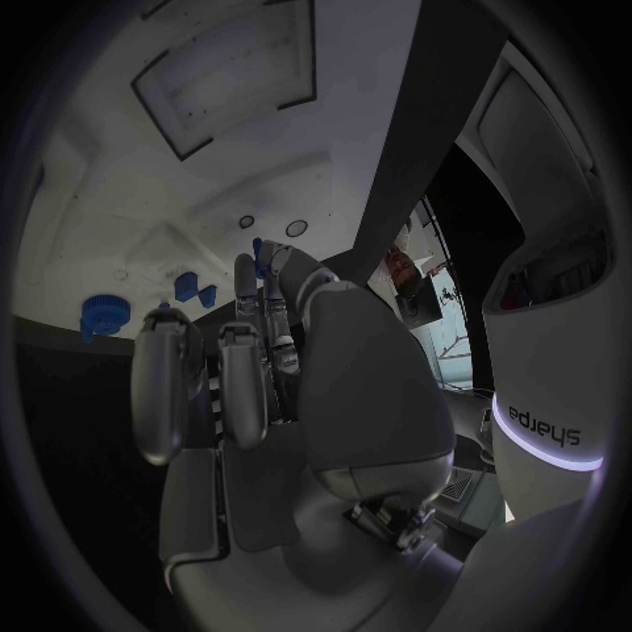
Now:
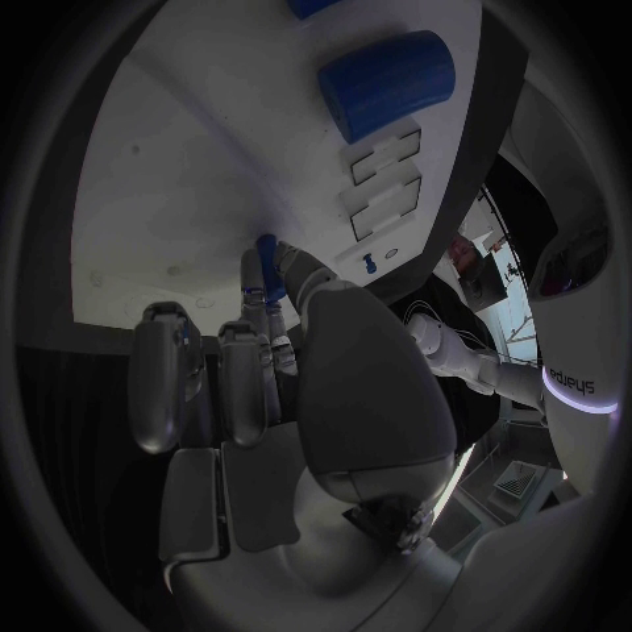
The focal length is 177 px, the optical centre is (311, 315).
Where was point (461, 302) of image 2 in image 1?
[397, 318]
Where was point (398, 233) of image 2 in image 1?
[302, 188]
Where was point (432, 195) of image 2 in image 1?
[365, 129]
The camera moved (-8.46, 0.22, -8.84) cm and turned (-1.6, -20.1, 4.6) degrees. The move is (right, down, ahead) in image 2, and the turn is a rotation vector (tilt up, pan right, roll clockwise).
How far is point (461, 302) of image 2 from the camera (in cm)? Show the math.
In image 1: (397, 318)
Lens distortion: too large to triangulate
Depth ≈ 121.5 cm
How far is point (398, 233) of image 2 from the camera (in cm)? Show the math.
In image 1: (302, 188)
Lens distortion: too large to triangulate
Depth ≈ 20.7 cm
